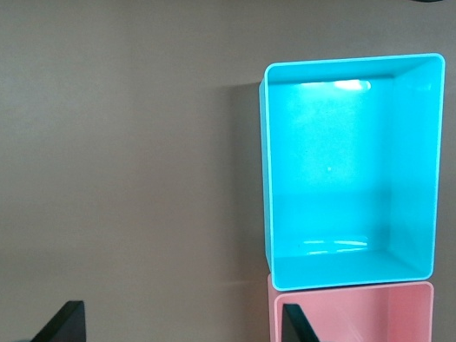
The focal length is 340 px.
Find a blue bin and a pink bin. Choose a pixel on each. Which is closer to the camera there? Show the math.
Blue bin: at (350, 126), depth ≈ 55.0 cm
Pink bin: at (383, 321), depth ≈ 61.2 cm
Compare the depths: 55.0 < 61.2
Answer: blue bin
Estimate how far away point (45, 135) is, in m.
0.536
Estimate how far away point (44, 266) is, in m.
0.576
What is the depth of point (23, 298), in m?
0.586
